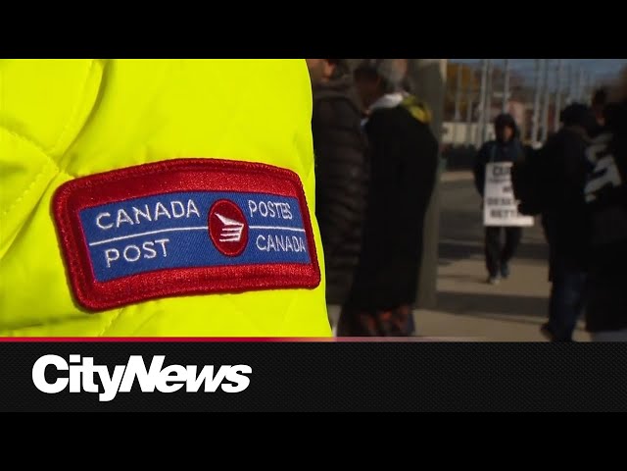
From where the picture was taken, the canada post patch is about 25.4 inches away.
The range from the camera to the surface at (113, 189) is 25.3 inches.
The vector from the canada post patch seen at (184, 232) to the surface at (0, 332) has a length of 3.2 inches.
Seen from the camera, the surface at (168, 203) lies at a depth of 25.4 inches.
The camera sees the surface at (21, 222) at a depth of 25.6 inches.
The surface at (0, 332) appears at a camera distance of 25.8 inches.
